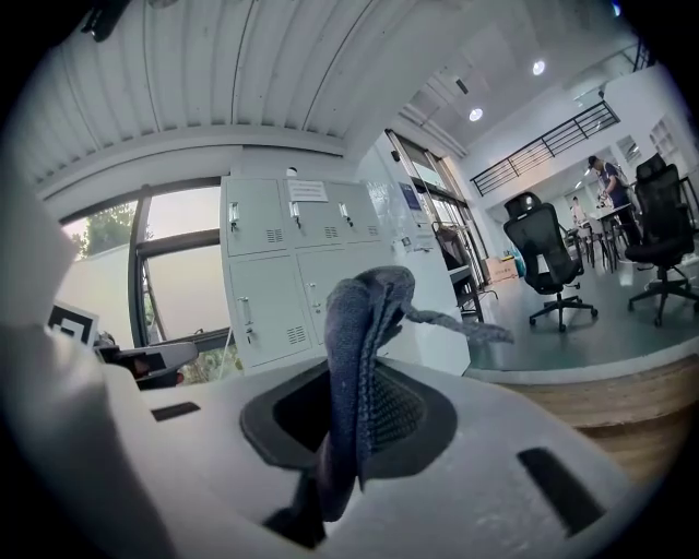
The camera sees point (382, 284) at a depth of 0.099 meters.
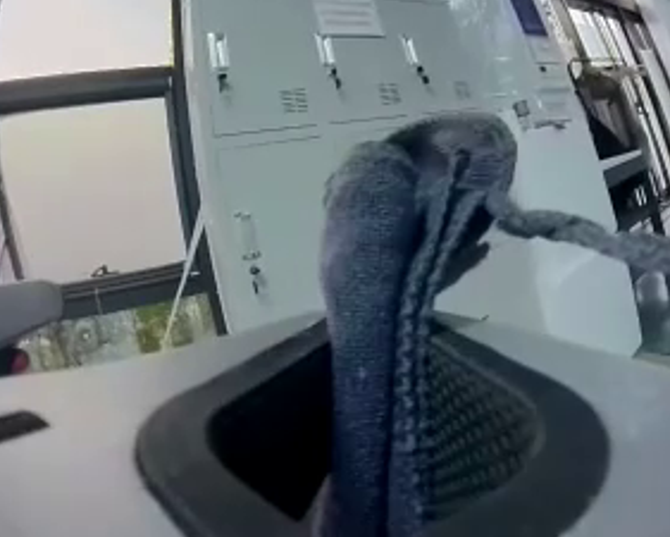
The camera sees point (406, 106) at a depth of 0.953 meters.
